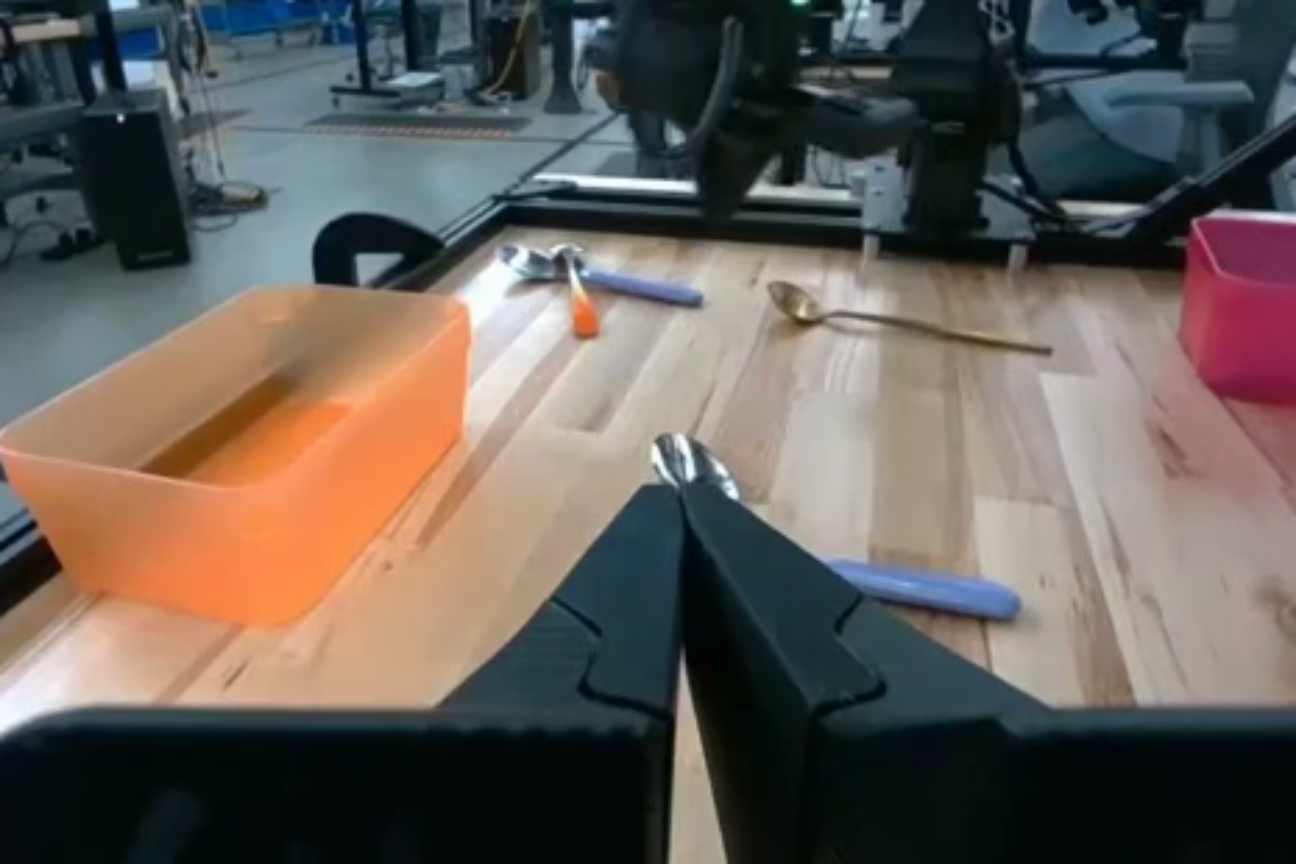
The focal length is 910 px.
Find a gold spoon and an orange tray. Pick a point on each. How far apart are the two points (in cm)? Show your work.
Gold spoon: pixel (792, 296), depth ≈ 60.1 cm
Orange tray: pixel (179, 517), depth ≈ 31.3 cm
Gap in the image plane ≈ 29.1 cm
Depth gap = 60.1 − 31.3 = 28.8 cm
Straight-line distance = √(gap in the image plane² + depth gap²) = √(29.1² + 28.8²) = 40.9 cm
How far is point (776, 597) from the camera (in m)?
0.074
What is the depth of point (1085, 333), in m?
0.563
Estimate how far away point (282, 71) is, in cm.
552.5
